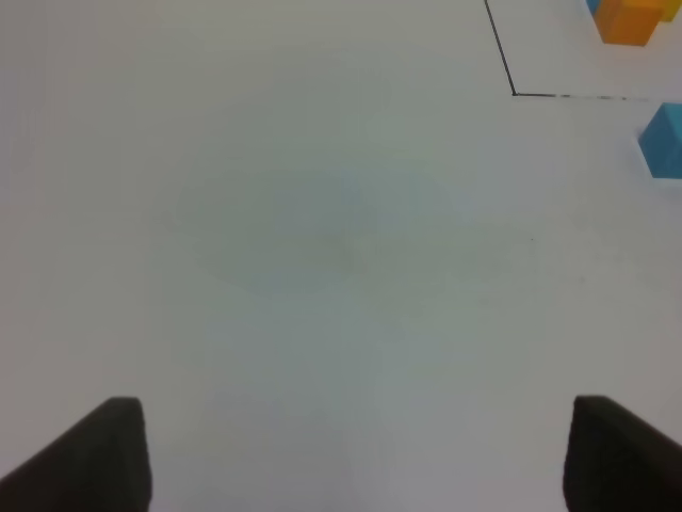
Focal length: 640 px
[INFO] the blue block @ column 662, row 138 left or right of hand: right
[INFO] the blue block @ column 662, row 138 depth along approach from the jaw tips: 36.6 cm
